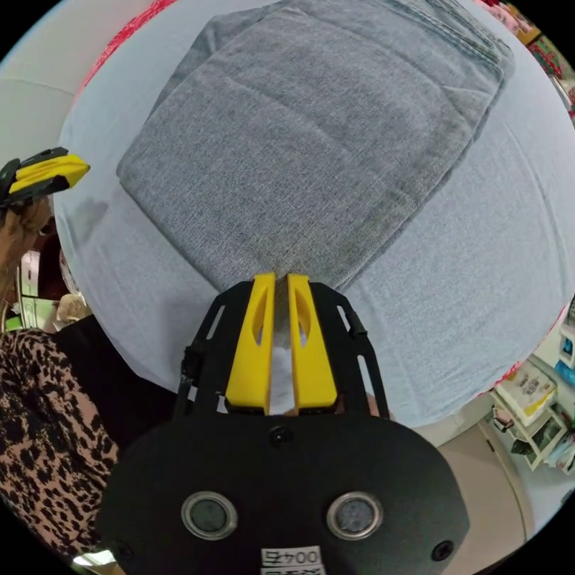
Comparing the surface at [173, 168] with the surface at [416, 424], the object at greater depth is the surface at [416, 424].
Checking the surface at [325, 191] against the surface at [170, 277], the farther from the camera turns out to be the surface at [170, 277].
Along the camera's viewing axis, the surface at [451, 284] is 6.5 inches out.
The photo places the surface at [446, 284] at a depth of 6.5 inches.
